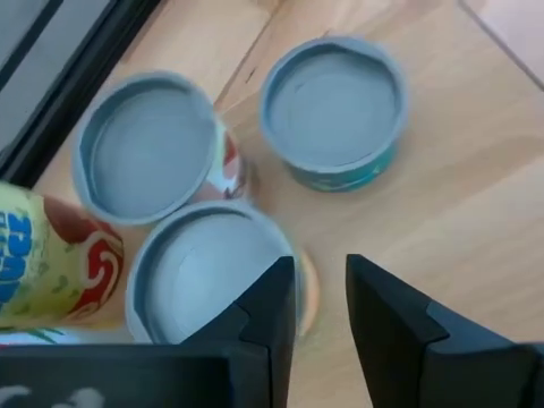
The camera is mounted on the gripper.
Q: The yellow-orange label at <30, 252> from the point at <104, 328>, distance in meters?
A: 0.072m
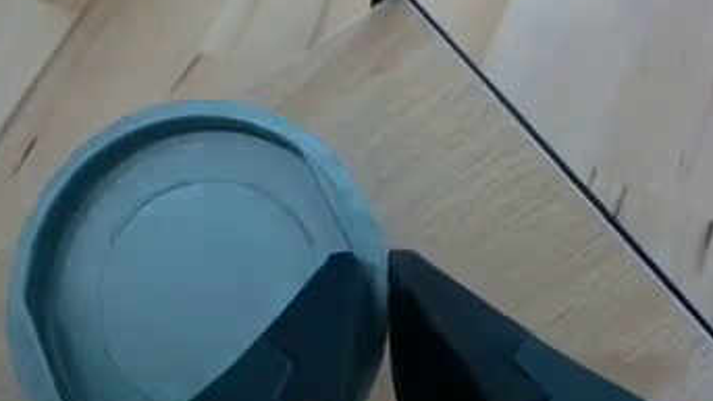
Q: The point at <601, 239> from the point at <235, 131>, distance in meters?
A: 0.092m
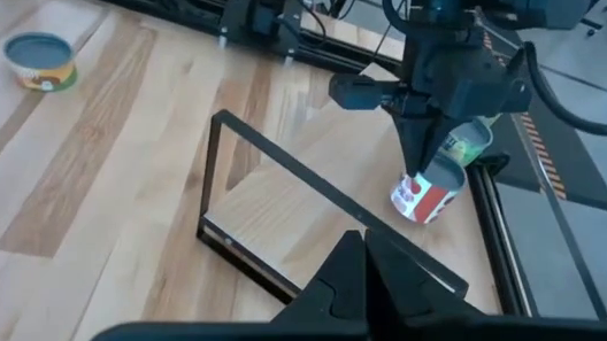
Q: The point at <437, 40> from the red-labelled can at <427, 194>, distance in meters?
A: 0.165m
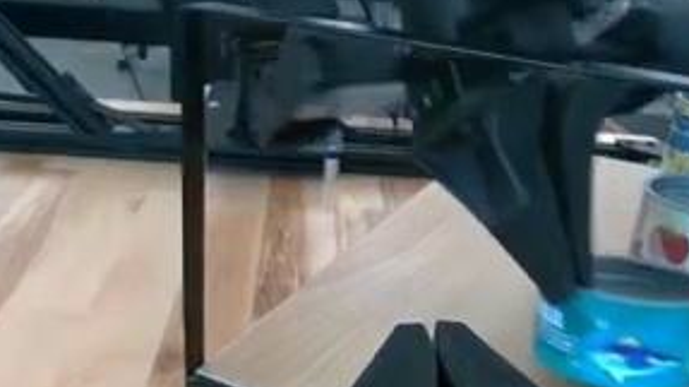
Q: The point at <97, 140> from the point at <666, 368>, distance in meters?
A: 0.496m
